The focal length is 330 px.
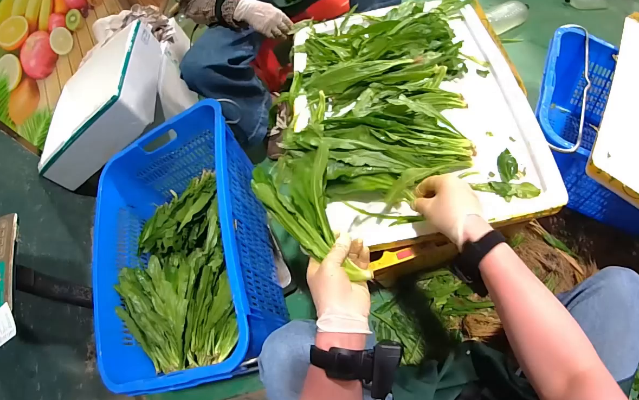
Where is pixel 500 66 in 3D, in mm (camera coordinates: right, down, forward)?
(358, -288, 577)

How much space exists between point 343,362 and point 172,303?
463mm

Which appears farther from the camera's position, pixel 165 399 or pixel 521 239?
pixel 165 399

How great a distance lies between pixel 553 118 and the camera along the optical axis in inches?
32.66

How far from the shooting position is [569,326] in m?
0.261

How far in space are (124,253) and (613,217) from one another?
1.299 meters

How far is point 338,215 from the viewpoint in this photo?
1.744ft

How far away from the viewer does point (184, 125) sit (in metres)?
0.791

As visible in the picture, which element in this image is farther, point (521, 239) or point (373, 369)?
point (521, 239)

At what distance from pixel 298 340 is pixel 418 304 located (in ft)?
1.506

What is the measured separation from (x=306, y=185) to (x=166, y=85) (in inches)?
37.16

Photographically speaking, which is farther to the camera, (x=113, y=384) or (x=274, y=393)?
(x=113, y=384)

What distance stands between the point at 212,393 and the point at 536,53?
5.576ft

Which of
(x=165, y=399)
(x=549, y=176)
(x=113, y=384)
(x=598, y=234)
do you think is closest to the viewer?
(x=549, y=176)

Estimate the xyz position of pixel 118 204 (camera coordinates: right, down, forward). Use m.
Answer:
(-0.579, -0.002, 0.827)

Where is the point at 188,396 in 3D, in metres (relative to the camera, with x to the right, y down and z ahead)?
(-0.431, 0.579, 0.842)

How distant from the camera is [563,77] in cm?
75.3

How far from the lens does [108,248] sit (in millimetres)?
737

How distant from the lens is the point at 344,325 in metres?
0.352

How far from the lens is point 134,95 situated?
85.8 centimetres

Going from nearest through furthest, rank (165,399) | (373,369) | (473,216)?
1. (373,369)
2. (473,216)
3. (165,399)

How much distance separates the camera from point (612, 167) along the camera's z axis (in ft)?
1.335

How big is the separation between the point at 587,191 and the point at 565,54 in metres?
0.420
